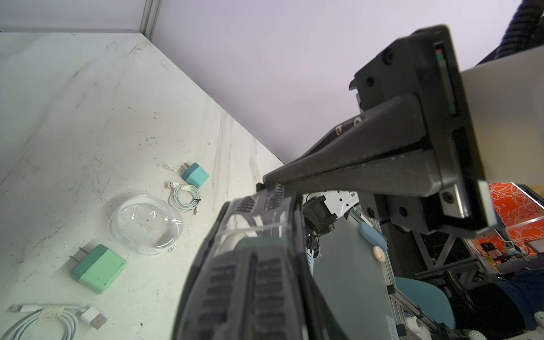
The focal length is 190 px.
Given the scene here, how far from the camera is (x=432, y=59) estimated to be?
0.088 m

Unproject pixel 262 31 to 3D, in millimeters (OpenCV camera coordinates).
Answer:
(-16, -405, 607)

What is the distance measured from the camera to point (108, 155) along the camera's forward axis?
36.0cm

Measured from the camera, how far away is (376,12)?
1.695ft

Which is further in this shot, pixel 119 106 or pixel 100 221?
pixel 119 106

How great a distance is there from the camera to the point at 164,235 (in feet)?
1.132

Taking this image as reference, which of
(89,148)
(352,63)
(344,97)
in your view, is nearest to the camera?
(89,148)

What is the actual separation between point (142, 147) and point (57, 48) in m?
0.272

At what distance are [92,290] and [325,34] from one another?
73.5 cm

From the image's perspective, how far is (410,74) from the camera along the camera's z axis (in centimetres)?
9.1

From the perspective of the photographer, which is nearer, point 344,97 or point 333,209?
point 333,209

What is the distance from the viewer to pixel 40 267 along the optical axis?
238 millimetres

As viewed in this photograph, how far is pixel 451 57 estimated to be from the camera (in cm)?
8.7

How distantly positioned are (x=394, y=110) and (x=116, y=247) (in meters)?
0.384

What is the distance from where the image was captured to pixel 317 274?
0.530 meters

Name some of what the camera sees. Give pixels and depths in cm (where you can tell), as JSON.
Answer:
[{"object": "smaller coiled white cable", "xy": [185, 195]}, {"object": "light blue charger", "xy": [195, 176], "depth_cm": 42.7}]

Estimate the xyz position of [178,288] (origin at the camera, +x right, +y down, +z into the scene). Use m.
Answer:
(-0.147, 0.186, 0.316)

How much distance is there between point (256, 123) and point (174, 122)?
340 mm
